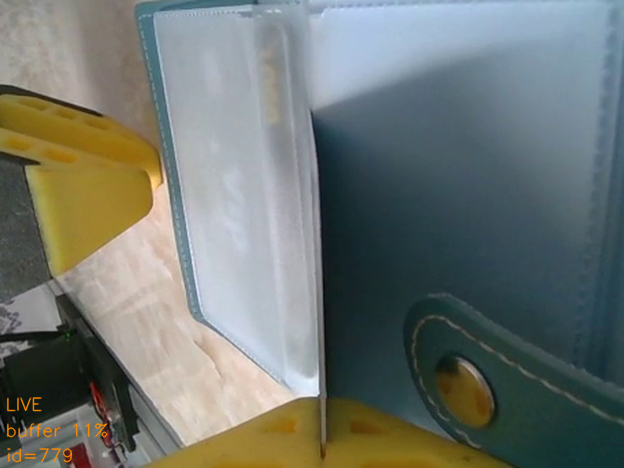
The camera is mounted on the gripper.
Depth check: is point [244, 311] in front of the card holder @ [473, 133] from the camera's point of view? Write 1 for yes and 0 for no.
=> 0
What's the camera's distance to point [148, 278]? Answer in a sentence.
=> From the viewpoint of this photo, point [148, 278] is 263 mm away.
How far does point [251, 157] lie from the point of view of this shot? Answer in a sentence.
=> From the viewpoint of this photo, point [251, 157] is 123 mm away.
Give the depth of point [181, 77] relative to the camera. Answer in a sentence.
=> In camera coordinates, point [181, 77] has a depth of 140 mm.
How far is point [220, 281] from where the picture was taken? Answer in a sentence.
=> The estimated depth of point [220, 281] from the camera is 160 mm.
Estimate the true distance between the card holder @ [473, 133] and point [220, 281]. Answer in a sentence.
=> distance from the card holder @ [473, 133] to point [220, 281] is roughly 105 mm
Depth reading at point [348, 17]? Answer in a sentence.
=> Point [348, 17] lies at roughly 84 mm from the camera.
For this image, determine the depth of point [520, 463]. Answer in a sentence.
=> In camera coordinates, point [520, 463] has a depth of 67 mm.
